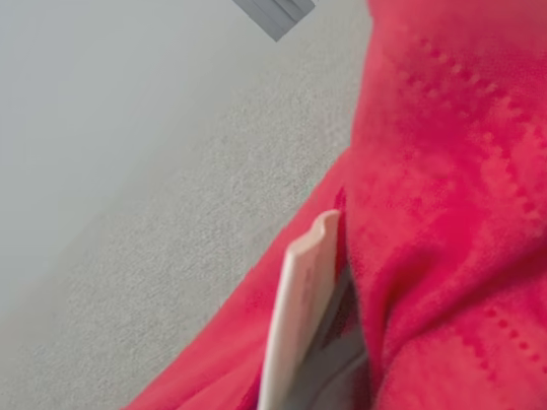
> Estimate the camera's range to point (x=9, y=259).
96.0 cm
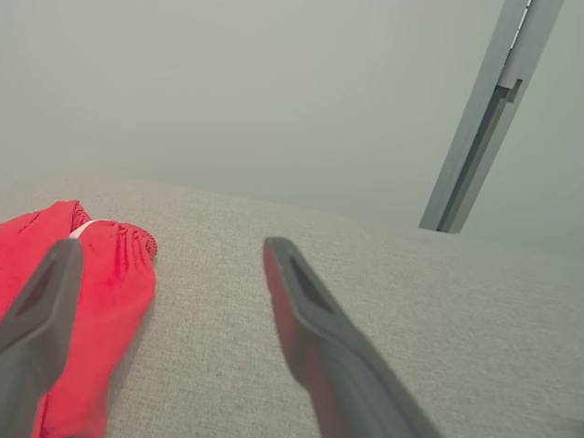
> Estimate the camera's range to point (x=425, y=126).
74.6 cm
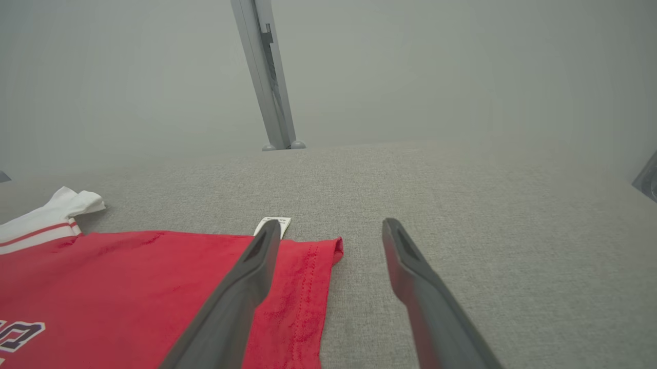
> Estimate the camera's range to point (x=303, y=88).
57.6 cm
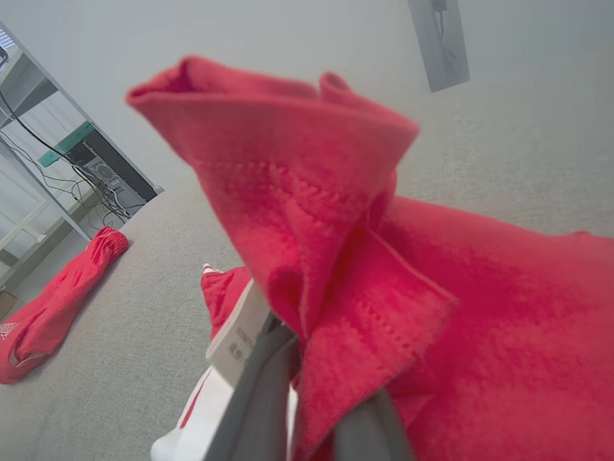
> Estimate the camera's range to point (x=342, y=18).
54.7 cm
